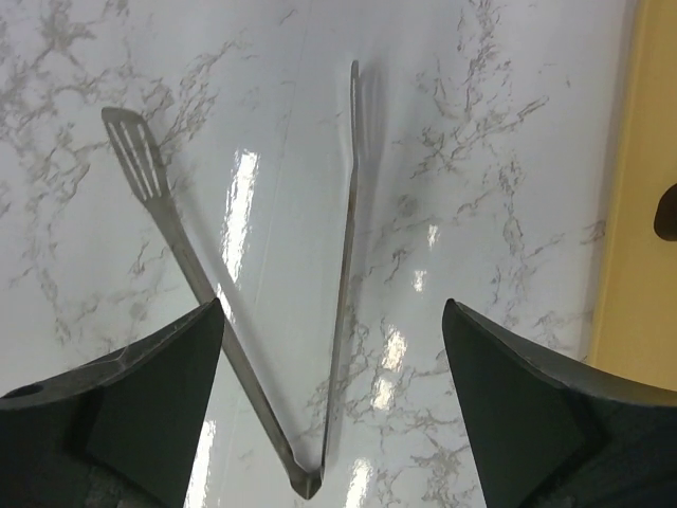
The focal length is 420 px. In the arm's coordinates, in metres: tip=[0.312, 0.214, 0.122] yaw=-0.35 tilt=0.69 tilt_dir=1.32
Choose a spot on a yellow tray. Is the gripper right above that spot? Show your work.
Yellow tray: at (633, 344)
Spot straight below the gripper: (347, 255)
Gap right in the image: about 0.178 m
Gap up in the image: about -0.054 m
Image right, in the arm's axes = (cos(yaw), sin(yaw)) = (cos(-0.35), sin(-0.35)) = (0.939, -0.343)
Image up, in the arm's axes = (-sin(yaw), cos(yaw)) = (0.343, 0.939)
Move = gap right * image right + gap up * image up = 0.178 * (0.939, -0.343) + (-0.054) * (0.343, 0.939) = (0.149, -0.112) m
Goal = tip + move = (0.312, 0.214) + (0.149, -0.112) = (0.461, 0.102) m
Distance to move = sqrt(0.149^2 + (-0.112)^2) = 0.186 m
Lined up (within 0.02 m)? 0.186 >= 0.02, so no
